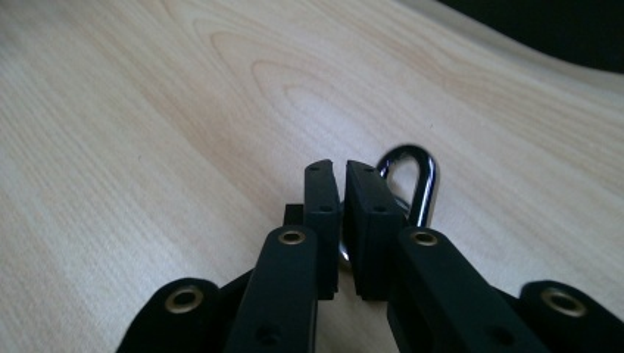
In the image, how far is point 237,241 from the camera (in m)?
0.109

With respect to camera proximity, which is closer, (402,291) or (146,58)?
(402,291)

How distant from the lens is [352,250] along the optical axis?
0.085 m

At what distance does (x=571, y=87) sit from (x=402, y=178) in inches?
3.47

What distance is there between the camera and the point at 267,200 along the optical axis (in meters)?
0.115

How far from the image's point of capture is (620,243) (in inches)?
4.13

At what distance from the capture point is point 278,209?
0.114m

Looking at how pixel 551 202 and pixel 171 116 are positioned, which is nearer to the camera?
pixel 551 202

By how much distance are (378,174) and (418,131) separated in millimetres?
46

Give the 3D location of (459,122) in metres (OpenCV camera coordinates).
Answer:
(0.060, -0.022, 0.128)

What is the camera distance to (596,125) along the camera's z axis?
0.126 metres

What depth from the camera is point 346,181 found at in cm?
9.7

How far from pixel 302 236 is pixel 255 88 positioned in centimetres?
8.8

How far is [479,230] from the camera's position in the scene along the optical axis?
0.108m

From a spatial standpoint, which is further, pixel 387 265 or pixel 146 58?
pixel 146 58

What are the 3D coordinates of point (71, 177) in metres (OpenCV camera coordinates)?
(-0.092, 0.000, 0.122)

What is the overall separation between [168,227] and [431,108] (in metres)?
0.112

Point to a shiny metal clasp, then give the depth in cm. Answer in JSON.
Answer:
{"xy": [430, 183], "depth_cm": 11.6}
